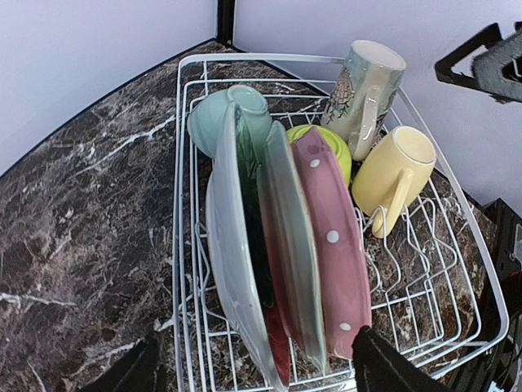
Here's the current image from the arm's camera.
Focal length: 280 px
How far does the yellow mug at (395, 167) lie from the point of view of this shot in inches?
Approximately 10 inches.

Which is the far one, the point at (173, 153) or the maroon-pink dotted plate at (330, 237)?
The point at (173, 153).

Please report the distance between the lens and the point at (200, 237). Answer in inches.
Approximately 13 inches.

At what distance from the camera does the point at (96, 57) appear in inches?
Approximately 16 inches.

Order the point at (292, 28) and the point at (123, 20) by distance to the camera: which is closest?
The point at (123, 20).

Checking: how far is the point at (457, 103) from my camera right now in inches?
Approximately 15 inches.

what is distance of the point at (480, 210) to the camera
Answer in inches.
Approximately 17 inches.

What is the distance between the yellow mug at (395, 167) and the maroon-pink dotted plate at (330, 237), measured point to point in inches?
Approximately 7 inches.

